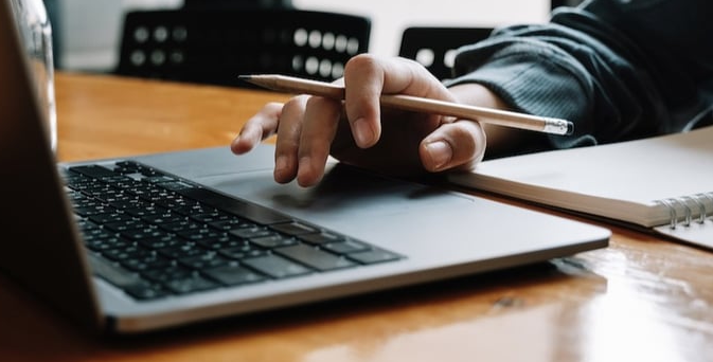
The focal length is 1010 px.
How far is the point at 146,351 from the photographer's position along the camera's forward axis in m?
0.41

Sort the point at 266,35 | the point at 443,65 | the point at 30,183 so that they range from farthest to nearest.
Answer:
1. the point at 266,35
2. the point at 443,65
3. the point at 30,183

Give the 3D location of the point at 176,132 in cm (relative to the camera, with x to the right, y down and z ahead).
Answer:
(-19, -5, 104)

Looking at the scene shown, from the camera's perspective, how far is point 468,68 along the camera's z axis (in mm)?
1016

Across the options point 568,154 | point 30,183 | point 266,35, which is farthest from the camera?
point 266,35

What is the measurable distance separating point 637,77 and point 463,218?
0.52 metres

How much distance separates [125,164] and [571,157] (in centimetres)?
33

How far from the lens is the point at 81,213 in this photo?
1.87ft

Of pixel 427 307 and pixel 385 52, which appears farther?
pixel 385 52

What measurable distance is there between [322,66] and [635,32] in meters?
0.56

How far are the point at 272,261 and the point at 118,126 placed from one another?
0.68 meters

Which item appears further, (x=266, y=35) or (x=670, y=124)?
(x=266, y=35)

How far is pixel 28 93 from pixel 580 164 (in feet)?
1.47

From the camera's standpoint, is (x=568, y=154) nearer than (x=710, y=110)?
Yes

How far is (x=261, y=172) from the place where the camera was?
709 millimetres

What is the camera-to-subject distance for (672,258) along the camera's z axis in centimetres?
55

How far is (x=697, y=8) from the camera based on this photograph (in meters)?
1.08

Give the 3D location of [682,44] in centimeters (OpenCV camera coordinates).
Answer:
(35, -15, 108)

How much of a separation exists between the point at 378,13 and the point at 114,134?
2179 millimetres

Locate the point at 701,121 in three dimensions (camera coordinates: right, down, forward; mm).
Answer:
(398, -69, 1165)

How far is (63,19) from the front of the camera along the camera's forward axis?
3.56 metres

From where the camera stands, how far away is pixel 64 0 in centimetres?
355

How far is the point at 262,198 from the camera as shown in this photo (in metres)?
0.61
